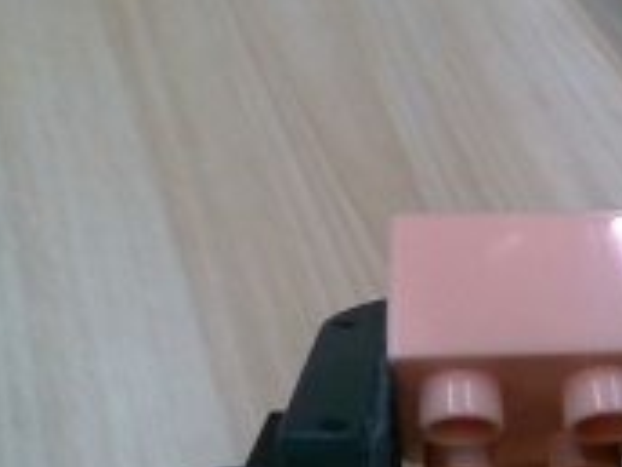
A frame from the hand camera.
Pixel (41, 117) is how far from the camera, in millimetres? 176
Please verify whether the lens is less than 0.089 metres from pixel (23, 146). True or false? False
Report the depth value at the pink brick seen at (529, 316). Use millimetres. 80
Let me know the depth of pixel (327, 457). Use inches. 2.7
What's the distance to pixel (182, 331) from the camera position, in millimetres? 139
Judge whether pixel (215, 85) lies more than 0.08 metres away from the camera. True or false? True
